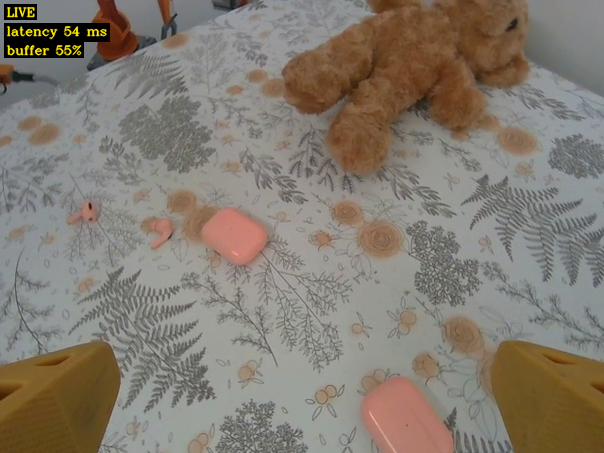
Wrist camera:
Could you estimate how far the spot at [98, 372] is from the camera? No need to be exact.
3 inches
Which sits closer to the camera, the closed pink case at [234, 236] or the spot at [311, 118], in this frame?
The closed pink case at [234, 236]
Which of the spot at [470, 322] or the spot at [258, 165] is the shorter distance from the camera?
The spot at [470, 322]
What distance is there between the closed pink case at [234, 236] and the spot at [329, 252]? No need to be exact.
3 inches
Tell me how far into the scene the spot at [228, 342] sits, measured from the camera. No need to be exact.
12 inches
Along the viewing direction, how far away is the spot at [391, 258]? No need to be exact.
13 inches
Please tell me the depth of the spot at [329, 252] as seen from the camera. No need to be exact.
13 inches
